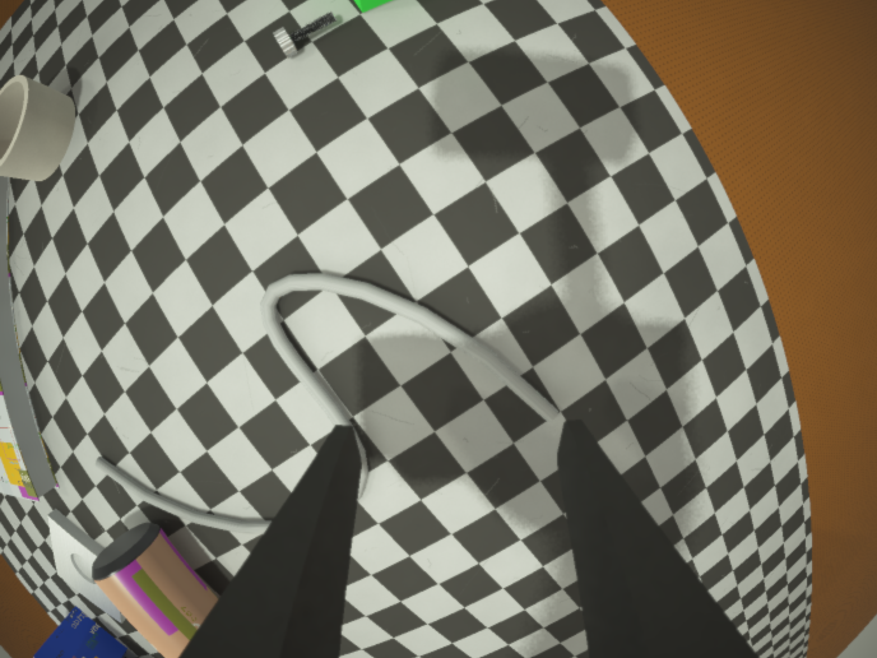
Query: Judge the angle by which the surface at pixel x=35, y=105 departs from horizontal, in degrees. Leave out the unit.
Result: 90
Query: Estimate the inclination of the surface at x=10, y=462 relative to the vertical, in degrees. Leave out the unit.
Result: 90
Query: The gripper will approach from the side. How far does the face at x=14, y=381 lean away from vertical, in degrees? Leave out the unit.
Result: 0
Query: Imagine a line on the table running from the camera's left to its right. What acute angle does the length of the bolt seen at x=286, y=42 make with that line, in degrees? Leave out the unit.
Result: 31
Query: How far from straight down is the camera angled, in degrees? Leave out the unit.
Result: 8
